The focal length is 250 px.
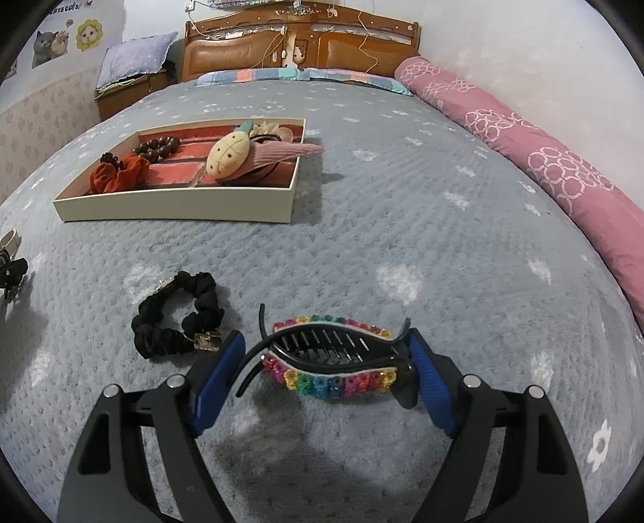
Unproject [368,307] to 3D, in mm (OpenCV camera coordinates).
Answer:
(30, 28, 159)

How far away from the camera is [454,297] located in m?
0.17

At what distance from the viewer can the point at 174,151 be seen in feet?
1.01

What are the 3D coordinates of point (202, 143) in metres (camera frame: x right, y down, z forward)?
(-0.196, -0.196, 0.335)

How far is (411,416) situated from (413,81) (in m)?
1.58

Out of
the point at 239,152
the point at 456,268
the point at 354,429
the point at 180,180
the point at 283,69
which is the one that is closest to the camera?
the point at 354,429

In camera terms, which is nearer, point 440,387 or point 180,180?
point 440,387

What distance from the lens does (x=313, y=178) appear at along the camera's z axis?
26.9cm

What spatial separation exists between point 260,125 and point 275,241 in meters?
0.27

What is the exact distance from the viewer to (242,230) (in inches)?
7.96

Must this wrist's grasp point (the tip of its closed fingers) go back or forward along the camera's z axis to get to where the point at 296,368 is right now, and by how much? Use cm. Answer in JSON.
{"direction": "back", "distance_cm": 3.3}

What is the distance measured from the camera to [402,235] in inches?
8.36

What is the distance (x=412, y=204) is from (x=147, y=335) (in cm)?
26.2

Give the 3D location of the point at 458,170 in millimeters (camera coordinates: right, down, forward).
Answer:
(225, -155, 347)

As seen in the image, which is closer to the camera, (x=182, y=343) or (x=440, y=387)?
(x=440, y=387)

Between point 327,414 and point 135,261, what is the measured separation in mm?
187

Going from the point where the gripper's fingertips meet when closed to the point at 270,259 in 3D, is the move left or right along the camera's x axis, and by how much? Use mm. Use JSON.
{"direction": "left", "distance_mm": 40}

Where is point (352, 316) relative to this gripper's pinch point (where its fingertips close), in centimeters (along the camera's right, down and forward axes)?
(1.7, -0.4, 2.4)

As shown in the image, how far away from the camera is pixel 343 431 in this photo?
10.2 centimetres

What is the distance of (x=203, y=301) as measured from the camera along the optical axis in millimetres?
133

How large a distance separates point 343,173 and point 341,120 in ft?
0.91

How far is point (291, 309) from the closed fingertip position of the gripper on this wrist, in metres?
0.03

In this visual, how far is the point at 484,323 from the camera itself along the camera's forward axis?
0.495 ft

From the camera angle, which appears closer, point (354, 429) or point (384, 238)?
point (354, 429)

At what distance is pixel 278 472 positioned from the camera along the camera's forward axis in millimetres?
84

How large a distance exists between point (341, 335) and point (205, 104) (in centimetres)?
82.6

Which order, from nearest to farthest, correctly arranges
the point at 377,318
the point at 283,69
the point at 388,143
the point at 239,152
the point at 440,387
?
the point at 440,387 → the point at 377,318 → the point at 239,152 → the point at 388,143 → the point at 283,69
